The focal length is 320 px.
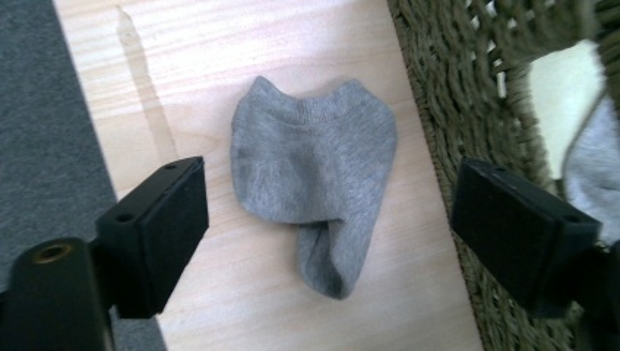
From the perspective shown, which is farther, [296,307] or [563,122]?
[296,307]

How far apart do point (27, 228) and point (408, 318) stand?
93.2 centimetres

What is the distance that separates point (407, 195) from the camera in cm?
18.1

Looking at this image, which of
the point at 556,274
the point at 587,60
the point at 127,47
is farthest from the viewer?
the point at 127,47

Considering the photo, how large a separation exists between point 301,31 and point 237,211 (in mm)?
104

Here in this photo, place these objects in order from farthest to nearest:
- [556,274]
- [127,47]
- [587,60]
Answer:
[127,47] → [587,60] → [556,274]

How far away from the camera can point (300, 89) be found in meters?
0.17

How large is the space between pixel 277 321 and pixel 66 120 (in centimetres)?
83.9

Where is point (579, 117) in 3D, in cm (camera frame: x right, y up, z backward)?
(12.7, 2.7, -14.8)

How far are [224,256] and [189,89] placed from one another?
91 millimetres

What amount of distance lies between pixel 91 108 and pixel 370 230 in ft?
0.53

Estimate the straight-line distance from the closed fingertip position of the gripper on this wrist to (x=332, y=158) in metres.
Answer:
0.05

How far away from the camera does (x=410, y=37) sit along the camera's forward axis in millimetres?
165

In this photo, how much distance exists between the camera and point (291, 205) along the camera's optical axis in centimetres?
16.5

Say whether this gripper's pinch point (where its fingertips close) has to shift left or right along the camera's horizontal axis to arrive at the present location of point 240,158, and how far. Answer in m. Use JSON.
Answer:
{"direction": "left", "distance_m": 0.046}

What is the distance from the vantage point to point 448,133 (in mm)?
158

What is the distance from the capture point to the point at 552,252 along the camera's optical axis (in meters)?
0.07

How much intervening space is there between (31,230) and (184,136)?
853 millimetres

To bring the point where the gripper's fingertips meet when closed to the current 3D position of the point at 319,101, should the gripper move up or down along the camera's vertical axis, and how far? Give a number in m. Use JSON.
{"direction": "up", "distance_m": 0.041}

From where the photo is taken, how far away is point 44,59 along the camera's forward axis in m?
0.75

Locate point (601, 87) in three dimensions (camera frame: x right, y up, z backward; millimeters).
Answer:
(136, 41, -147)

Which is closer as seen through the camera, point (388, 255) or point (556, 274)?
point (556, 274)

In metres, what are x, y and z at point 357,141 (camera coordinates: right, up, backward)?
(0.025, 0.018, -0.166)

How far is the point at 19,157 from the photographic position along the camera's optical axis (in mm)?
749

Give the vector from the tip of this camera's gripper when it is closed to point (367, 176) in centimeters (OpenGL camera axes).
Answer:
(2.0, 0.2, -5.5)

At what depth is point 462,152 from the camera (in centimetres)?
15.3
